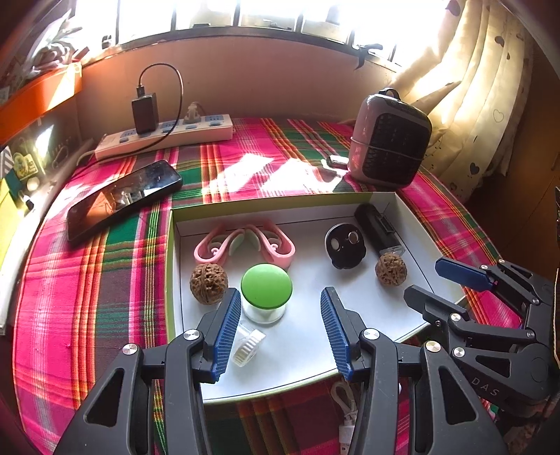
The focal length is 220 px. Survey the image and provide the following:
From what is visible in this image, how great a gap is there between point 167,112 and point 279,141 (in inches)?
11.06

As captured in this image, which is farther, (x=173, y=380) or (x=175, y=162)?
(x=175, y=162)

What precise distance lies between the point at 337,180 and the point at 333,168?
33 millimetres

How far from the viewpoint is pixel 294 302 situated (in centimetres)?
16.2

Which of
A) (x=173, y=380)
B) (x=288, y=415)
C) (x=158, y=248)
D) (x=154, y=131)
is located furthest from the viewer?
(x=154, y=131)

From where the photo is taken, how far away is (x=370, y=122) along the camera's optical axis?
0.226 meters

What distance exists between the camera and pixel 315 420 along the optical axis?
105 mm

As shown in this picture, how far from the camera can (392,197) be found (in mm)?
229

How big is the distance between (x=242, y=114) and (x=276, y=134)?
142mm

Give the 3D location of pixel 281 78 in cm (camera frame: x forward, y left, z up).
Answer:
(39.4, -0.4, 36.1)

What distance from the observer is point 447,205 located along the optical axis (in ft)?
1.036

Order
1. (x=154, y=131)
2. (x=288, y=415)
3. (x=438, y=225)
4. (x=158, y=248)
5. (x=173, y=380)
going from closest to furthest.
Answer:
(x=173, y=380), (x=288, y=415), (x=158, y=248), (x=438, y=225), (x=154, y=131)

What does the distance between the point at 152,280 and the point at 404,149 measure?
33.0cm

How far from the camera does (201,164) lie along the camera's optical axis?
26.9 cm

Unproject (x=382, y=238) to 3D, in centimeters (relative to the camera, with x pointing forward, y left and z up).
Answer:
(19.6, -10.0, -0.1)

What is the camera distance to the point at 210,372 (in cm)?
6.3

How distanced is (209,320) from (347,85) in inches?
22.56

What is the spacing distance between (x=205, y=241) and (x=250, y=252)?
41 millimetres

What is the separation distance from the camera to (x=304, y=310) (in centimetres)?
15.9

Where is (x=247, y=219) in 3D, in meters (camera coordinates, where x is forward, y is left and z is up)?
(0.193, 0.029, 0.017)

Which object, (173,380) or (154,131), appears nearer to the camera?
(173,380)

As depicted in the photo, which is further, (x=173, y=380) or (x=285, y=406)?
(x=285, y=406)

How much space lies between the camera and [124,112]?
1.101ft
